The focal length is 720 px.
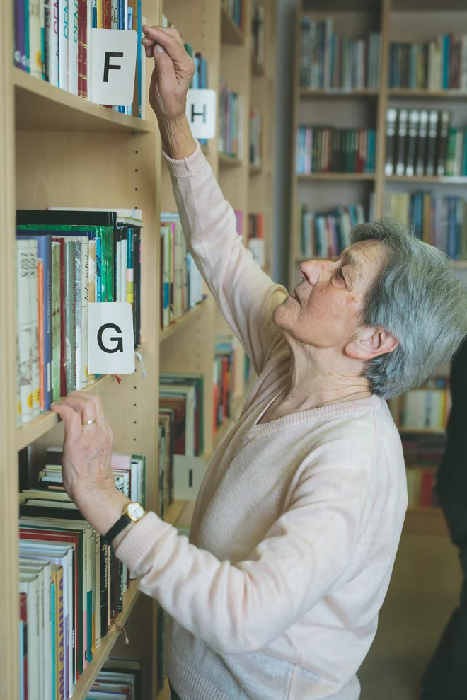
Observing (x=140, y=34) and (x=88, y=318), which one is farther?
(x=140, y=34)

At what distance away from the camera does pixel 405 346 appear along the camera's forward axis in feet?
4.09

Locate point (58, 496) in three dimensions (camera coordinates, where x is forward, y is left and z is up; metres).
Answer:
(1.26, 0.30, -0.25)

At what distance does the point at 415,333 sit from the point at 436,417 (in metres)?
2.87

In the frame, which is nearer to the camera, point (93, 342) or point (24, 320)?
point (24, 320)

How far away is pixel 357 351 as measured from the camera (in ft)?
4.12

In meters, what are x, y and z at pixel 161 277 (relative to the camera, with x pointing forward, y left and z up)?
(1.71, 0.17, 0.17)

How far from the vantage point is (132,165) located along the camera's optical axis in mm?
1381

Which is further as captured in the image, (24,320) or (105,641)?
(105,641)

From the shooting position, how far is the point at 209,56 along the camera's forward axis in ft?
6.91

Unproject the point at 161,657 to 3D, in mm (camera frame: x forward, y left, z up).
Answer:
(1867, 185, -793)

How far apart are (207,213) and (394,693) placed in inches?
74.9

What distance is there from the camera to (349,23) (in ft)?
13.0

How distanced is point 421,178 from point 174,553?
3.27 metres

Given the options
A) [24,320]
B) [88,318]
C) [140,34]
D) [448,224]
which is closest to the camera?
[24,320]

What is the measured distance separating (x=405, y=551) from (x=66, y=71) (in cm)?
322

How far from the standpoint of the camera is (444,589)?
328 cm

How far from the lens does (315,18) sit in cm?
395

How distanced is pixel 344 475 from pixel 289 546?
15 centimetres

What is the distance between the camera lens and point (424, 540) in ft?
12.7

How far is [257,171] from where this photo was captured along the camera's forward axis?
3.56 metres

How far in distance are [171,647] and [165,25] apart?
52.8 inches

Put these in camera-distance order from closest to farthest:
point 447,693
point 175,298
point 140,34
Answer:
point 140,34 → point 175,298 → point 447,693
